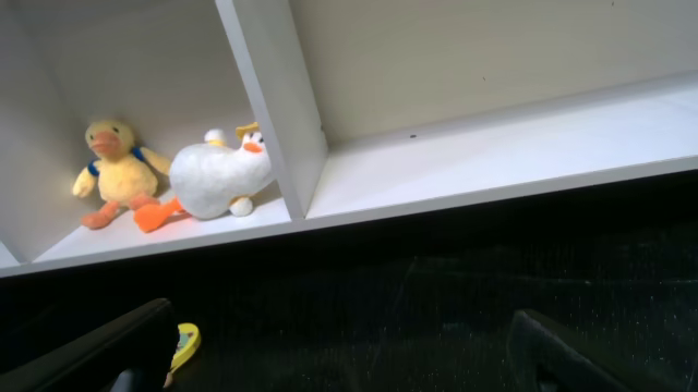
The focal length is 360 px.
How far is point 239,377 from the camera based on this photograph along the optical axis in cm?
29.4

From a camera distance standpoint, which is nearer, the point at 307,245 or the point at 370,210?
the point at 370,210

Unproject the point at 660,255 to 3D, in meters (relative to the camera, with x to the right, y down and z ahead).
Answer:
(0.269, 0.048, 0.304)

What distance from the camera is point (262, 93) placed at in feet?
0.92

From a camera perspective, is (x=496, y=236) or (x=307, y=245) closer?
(x=496, y=236)

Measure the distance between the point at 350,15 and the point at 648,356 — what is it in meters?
0.42

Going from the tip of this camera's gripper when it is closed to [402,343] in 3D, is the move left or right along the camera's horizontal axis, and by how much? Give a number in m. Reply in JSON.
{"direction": "right", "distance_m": 0.045}

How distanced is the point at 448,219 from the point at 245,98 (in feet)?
0.95

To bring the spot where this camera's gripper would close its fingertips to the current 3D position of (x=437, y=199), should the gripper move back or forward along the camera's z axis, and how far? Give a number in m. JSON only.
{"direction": "forward", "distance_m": 0.203}

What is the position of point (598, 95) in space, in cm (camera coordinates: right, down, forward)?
(30.1, -12.5, 42.4)

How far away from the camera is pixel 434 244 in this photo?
0.39 metres

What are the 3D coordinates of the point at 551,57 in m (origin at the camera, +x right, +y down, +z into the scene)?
(0.247, -0.172, 0.429)

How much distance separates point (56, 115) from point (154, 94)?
0.392 feet

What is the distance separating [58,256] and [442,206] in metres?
0.40

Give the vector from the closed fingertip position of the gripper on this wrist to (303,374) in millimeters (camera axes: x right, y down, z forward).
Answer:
(-35, 109, 184)

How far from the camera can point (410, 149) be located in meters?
0.41

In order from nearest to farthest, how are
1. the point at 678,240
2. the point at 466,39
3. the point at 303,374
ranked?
the point at 303,374, the point at 678,240, the point at 466,39

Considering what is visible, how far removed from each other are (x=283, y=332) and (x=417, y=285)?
0.433 feet

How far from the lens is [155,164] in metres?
0.46

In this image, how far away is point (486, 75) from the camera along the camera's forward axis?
17.50 inches

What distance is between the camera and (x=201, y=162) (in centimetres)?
34.1

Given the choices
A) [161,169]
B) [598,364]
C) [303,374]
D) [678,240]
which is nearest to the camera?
[598,364]

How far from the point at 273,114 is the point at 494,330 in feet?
0.81

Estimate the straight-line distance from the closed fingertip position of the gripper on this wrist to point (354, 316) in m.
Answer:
0.24

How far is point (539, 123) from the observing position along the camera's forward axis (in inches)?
15.43

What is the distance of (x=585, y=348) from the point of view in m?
0.07

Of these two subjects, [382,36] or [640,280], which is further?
[382,36]
